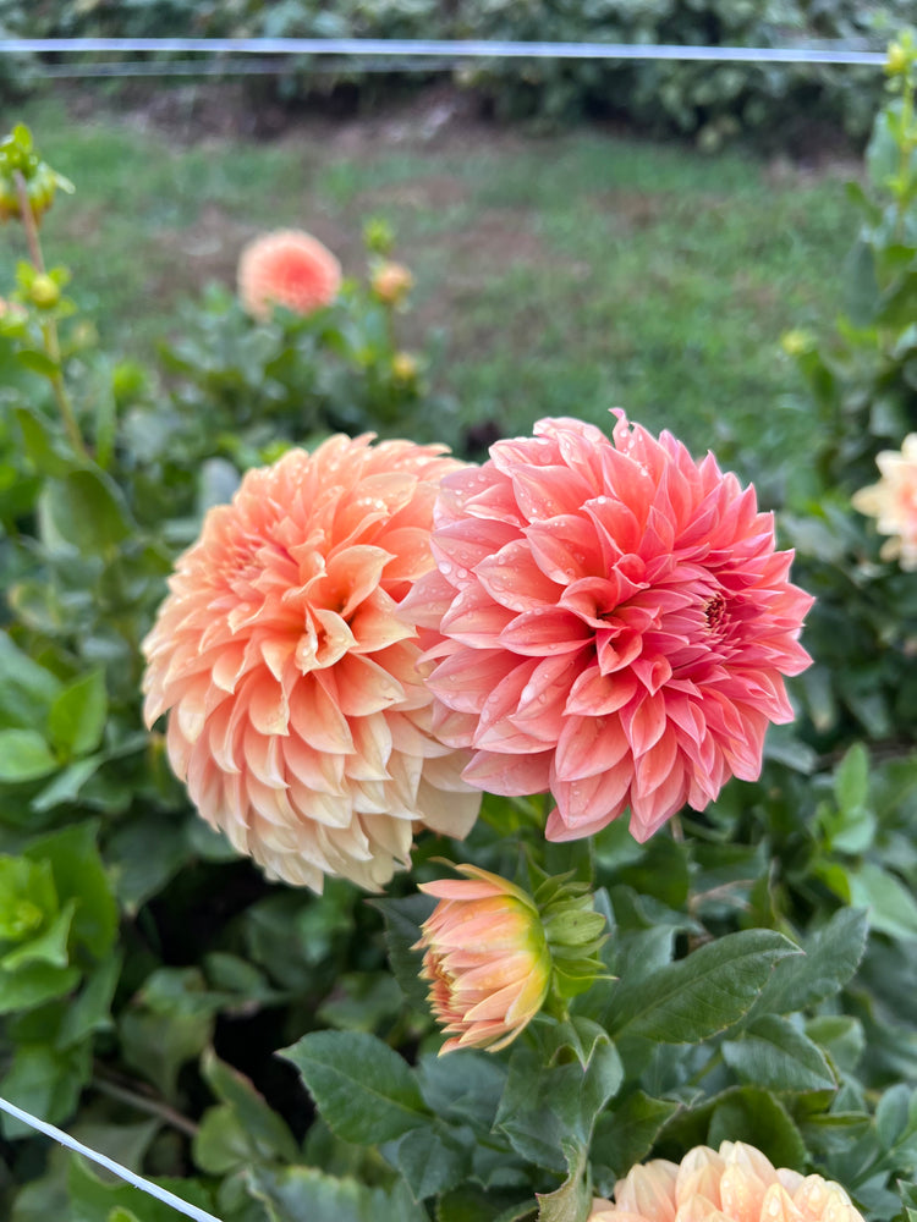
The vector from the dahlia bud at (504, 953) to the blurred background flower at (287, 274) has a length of 73.4 cm.
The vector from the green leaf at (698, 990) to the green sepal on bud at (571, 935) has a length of 4.8 cm.
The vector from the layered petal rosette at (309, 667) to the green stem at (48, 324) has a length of 30.3 cm.
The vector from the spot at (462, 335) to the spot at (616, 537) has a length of 109.8 cm.
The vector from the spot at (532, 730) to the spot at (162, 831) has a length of 34.1 cm.
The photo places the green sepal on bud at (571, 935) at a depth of 36.0 cm.
